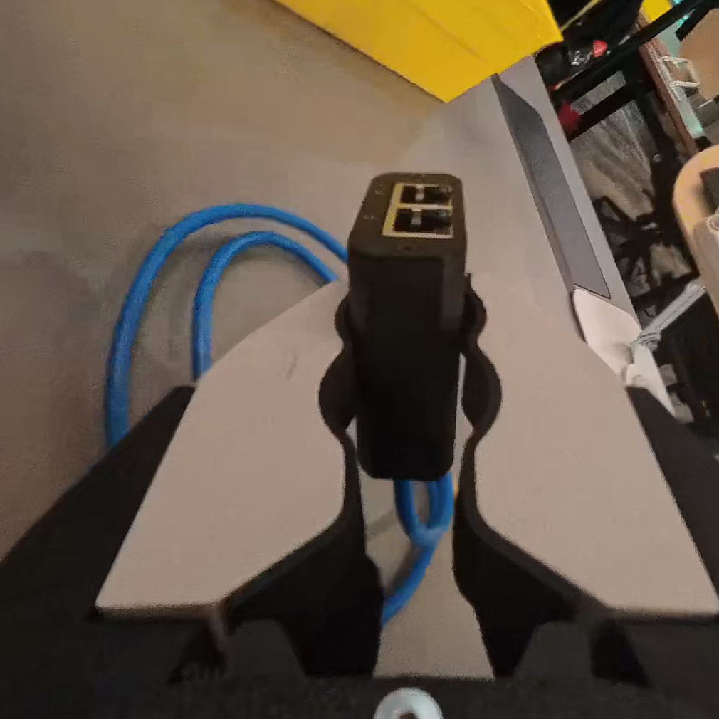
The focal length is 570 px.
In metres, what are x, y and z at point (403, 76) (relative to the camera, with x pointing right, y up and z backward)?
(0.037, 0.221, -0.430)

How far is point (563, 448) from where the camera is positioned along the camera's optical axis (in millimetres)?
81

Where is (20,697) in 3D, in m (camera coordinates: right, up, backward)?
(-0.031, -0.032, -0.060)

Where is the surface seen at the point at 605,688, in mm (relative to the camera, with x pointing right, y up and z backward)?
(23, -29, -52)

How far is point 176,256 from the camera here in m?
0.226

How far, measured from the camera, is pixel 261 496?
0.077 m

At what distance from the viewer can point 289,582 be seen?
2.72 inches

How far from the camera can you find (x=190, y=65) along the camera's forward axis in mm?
272

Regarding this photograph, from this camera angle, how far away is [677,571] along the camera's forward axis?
0.064m

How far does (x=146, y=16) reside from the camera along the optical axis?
264 mm

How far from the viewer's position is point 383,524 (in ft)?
0.808

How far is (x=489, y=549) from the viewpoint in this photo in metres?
0.070
